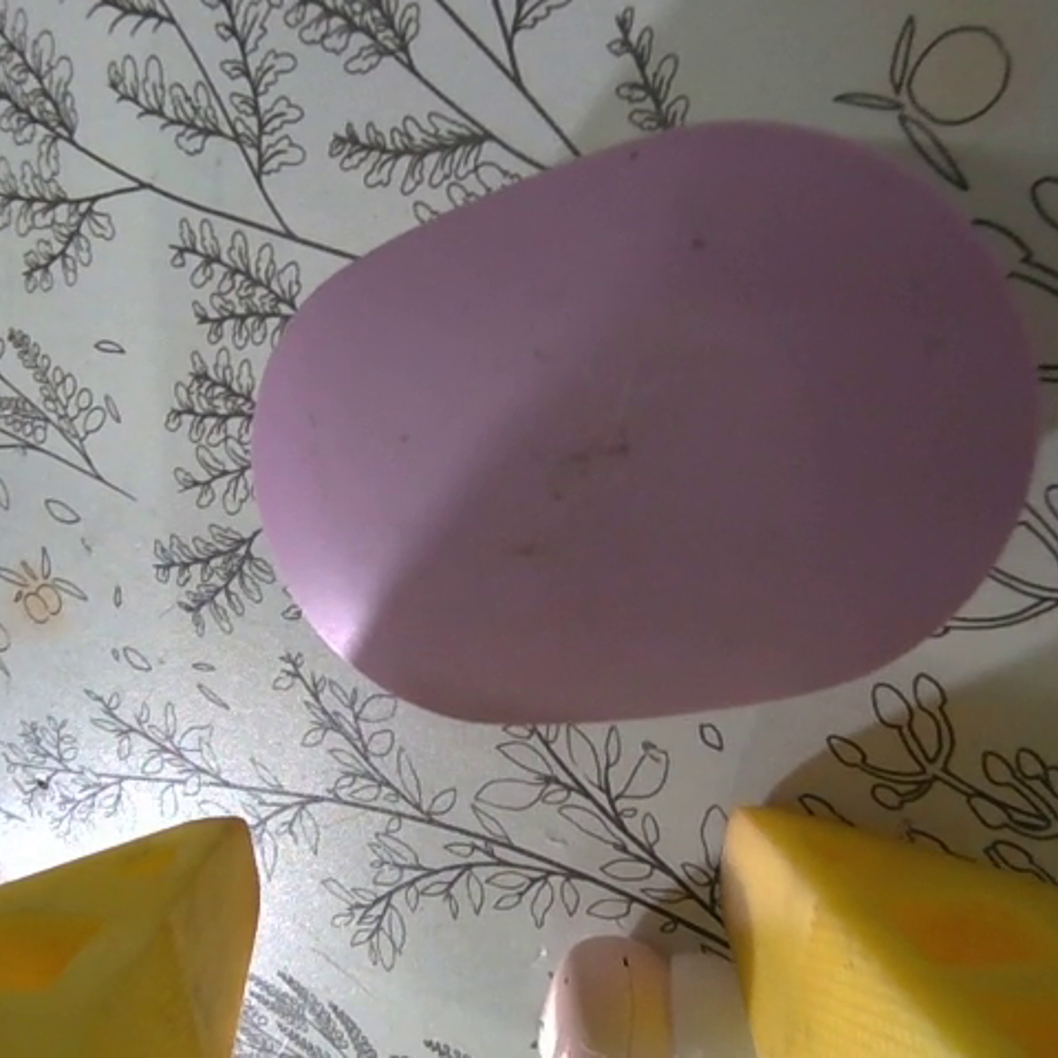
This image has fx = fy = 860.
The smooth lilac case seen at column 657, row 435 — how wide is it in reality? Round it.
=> To grasp the smooth lilac case seen at column 657, row 435, the gripper must open about 4 centimeters.
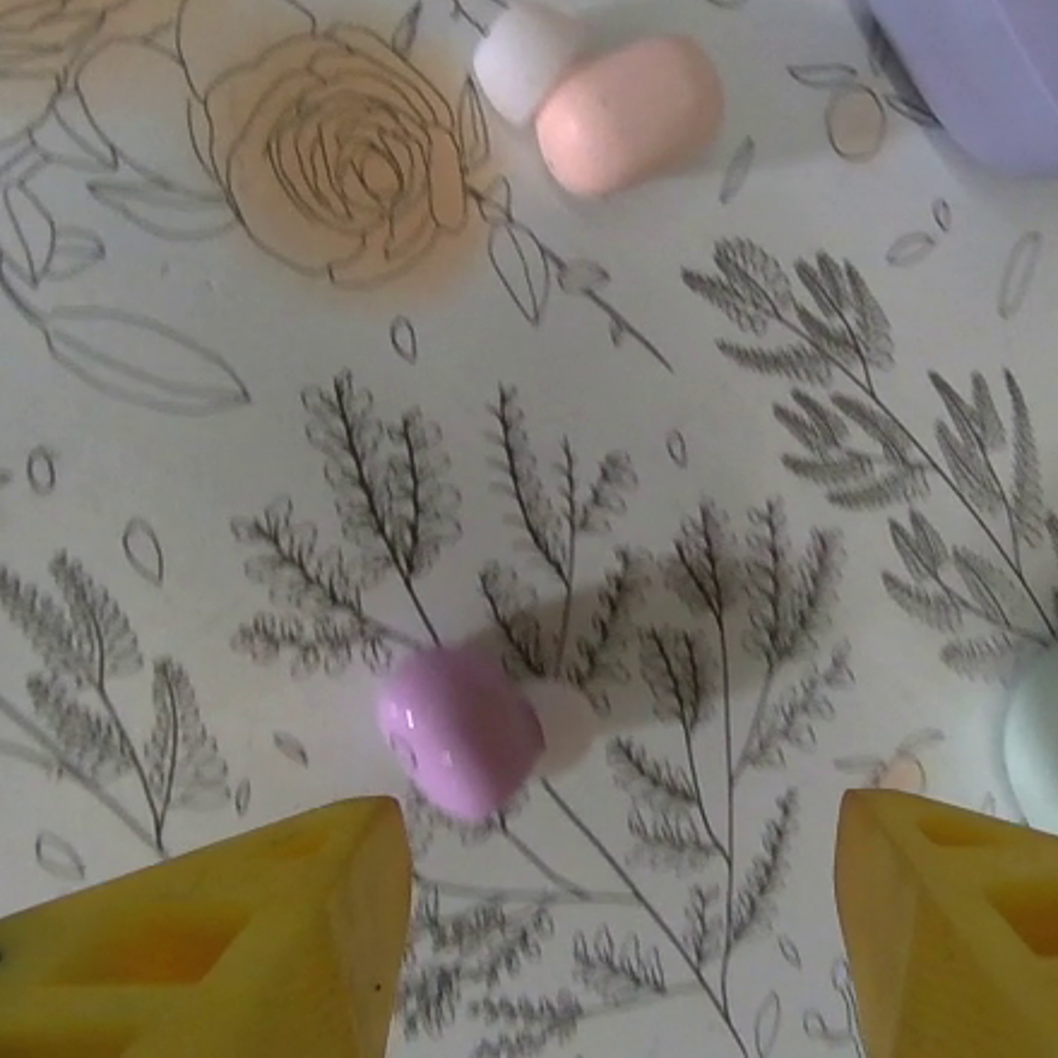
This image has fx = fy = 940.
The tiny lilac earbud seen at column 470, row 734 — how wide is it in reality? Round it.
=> To grasp the tiny lilac earbud seen at column 470, row 734, the gripper must open about 2 centimeters.
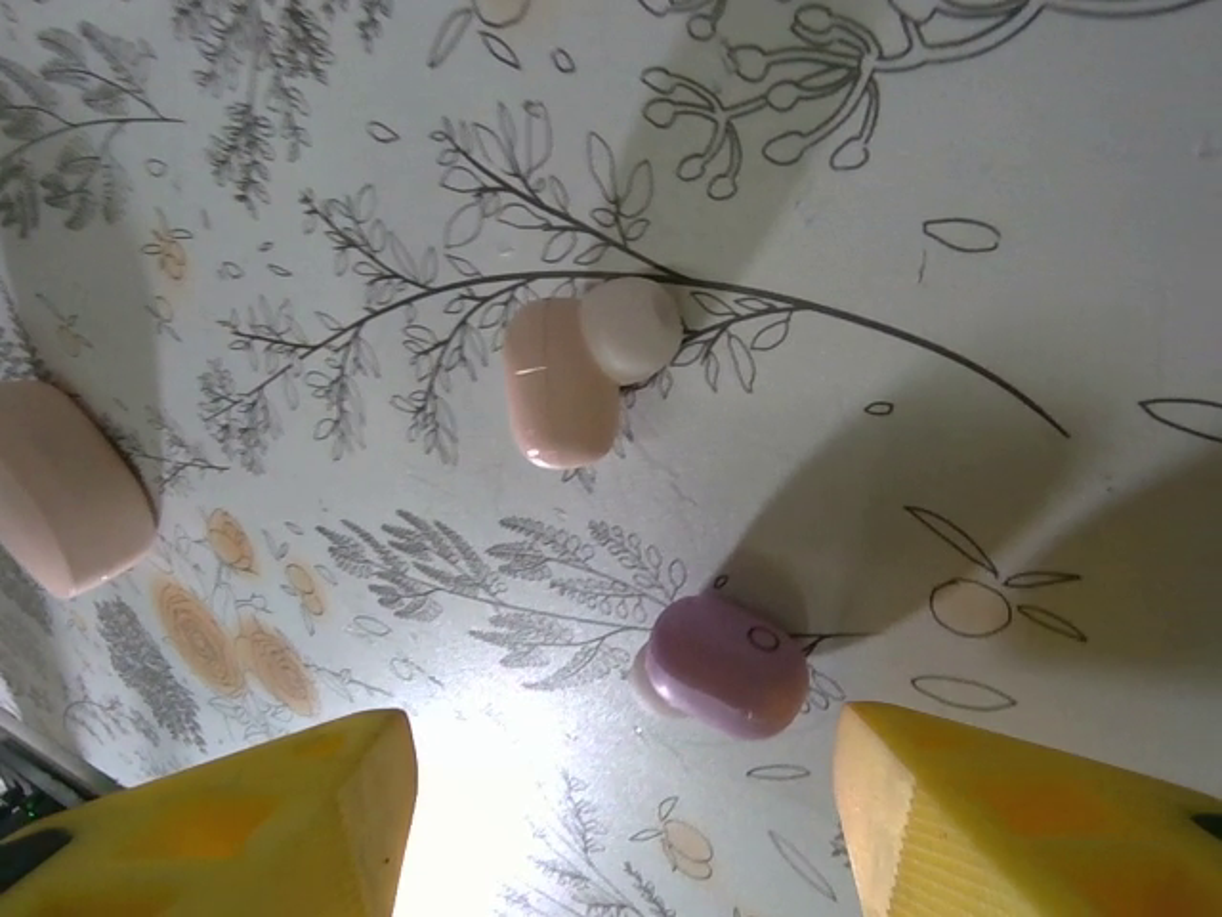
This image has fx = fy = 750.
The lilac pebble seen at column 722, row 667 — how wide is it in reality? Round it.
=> To grasp the lilac pebble seen at column 722, row 667, the gripper must open about 2 centimeters.
